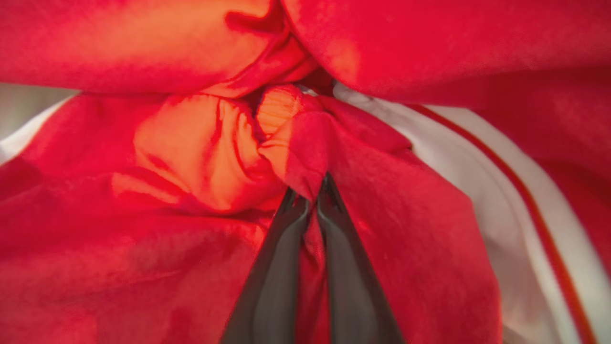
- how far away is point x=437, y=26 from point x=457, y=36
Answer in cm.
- Roughly 0.7 centimeters.
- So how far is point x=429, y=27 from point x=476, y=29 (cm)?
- Around 1.3 centimeters, point to point.
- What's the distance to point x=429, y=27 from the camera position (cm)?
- Maybe 7.3 centimeters.
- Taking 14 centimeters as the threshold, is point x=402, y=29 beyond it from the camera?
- no
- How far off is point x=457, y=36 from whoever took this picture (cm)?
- About 7.0 centimeters.
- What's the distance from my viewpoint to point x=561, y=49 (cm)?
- 6.1 centimeters or so.
